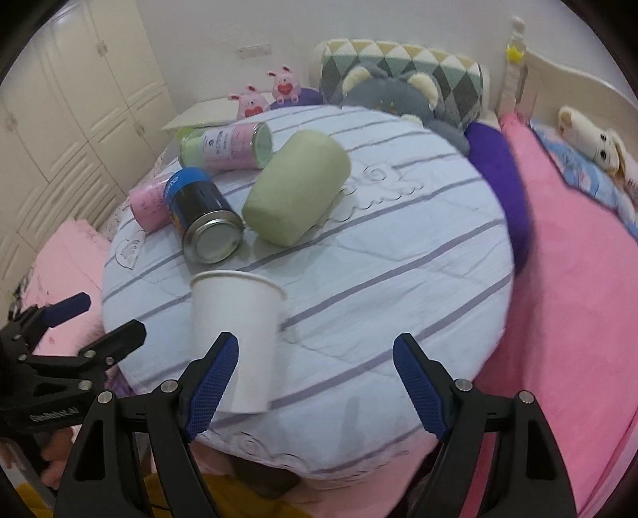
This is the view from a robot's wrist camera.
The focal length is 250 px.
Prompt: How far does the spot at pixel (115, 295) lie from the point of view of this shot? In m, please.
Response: Approximately 0.234 metres

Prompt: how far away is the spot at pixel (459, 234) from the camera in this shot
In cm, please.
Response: Approximately 21.6 centimetres

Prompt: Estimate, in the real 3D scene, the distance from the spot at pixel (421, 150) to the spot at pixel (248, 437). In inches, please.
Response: Approximately 15.2 inches

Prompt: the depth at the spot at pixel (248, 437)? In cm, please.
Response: Approximately 15.0 centimetres

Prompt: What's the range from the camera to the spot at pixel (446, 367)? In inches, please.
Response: Approximately 6.3 inches

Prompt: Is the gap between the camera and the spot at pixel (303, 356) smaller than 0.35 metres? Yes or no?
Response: Yes

